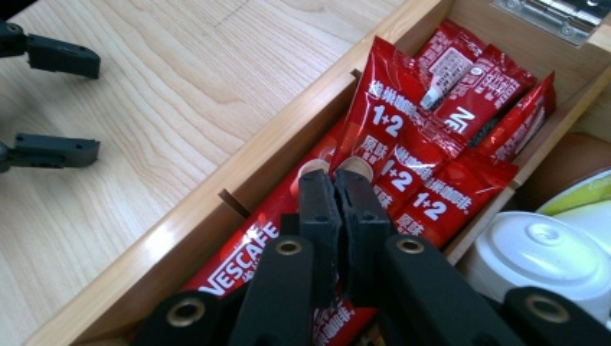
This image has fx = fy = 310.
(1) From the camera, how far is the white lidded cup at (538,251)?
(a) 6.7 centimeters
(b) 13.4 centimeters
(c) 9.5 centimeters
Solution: c
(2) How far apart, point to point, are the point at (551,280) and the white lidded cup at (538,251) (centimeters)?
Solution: 0.8 centimeters
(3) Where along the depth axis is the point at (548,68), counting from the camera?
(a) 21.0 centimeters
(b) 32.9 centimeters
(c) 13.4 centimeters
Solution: c
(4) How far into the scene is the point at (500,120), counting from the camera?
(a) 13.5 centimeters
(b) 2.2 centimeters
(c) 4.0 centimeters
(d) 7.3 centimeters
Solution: a
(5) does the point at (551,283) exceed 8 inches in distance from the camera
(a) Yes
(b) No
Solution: b
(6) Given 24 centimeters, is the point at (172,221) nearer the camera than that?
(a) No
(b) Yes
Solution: b
